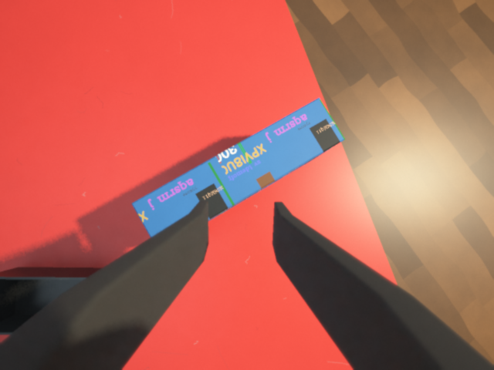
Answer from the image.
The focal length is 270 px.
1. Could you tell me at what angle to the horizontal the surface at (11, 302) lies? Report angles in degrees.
90
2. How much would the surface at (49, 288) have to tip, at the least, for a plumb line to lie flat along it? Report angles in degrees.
90
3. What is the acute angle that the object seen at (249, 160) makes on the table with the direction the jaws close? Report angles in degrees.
31
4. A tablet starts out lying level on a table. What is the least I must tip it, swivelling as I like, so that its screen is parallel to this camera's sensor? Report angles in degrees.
7
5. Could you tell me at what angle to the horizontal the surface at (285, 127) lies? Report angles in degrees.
0
